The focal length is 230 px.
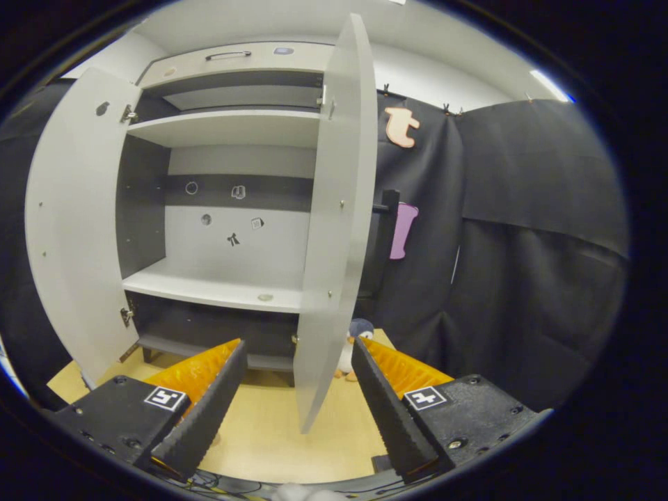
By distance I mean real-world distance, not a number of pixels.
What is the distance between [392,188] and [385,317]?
0.774 meters

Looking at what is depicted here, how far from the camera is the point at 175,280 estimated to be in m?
0.497

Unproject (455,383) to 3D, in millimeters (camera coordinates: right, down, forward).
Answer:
(58, 65, 72)

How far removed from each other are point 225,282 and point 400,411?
61.0 centimetres

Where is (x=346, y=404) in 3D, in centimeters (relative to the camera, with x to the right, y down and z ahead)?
(7.0, 55.6, 55.7)

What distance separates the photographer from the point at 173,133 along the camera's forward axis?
0.379 metres

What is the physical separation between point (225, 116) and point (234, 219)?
387mm

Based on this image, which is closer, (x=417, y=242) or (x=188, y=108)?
(x=188, y=108)

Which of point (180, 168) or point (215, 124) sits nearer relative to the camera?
point (215, 124)

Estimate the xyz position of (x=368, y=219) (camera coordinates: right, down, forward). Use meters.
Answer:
(0.029, -0.029, 0.183)

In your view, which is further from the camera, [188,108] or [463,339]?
[463,339]

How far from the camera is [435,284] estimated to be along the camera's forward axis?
45.77 inches

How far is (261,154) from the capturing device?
60.6cm

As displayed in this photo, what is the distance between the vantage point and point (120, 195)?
324 millimetres

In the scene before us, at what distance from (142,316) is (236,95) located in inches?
32.89

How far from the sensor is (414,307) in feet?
3.894

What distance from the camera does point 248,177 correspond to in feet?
2.033

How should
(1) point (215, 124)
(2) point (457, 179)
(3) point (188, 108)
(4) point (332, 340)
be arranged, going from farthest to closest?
(2) point (457, 179)
(3) point (188, 108)
(1) point (215, 124)
(4) point (332, 340)

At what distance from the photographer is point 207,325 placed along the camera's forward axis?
0.609 meters

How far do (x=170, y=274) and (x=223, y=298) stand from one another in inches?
9.22

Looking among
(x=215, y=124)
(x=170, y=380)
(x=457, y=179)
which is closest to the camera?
(x=170, y=380)

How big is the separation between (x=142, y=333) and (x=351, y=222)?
0.725 meters

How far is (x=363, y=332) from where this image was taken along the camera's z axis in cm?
67.5
